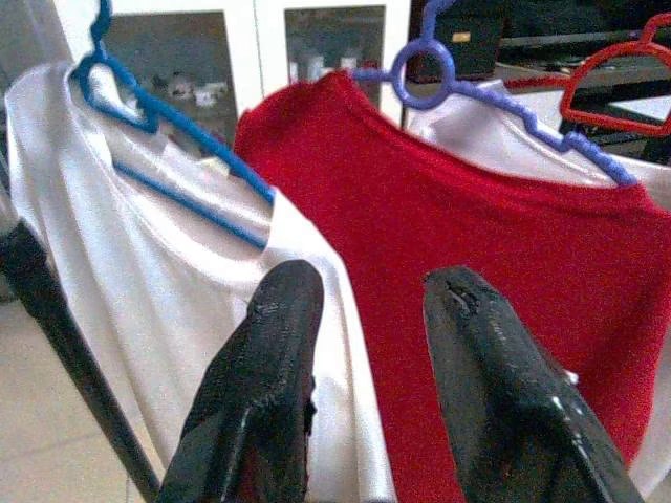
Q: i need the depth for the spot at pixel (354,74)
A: 326 millimeters.
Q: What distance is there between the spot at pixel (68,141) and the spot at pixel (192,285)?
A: 106 millimeters.
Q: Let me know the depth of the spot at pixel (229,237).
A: 232 millimeters.
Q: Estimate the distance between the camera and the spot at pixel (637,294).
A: 266 millimeters.
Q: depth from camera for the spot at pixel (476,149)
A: 315 millimeters.
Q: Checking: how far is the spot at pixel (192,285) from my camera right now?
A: 241 millimeters.
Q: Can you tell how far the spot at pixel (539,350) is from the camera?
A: 67 millimeters.
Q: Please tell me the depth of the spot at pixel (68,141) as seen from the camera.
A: 239 millimeters.
